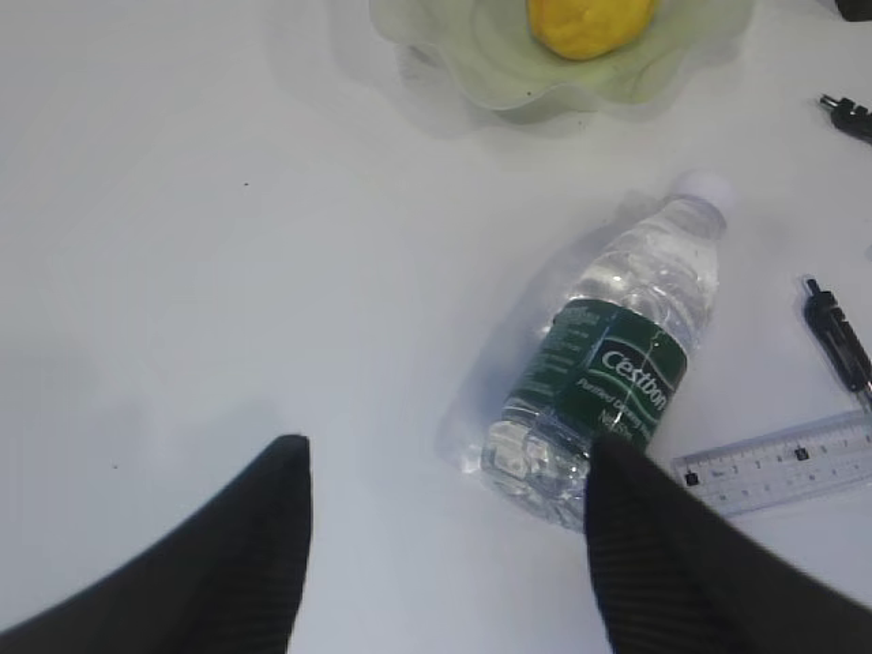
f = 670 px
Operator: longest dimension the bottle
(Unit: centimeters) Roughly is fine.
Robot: 18
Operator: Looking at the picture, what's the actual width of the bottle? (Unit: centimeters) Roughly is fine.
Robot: 6
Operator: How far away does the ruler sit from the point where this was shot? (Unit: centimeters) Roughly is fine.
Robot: 31
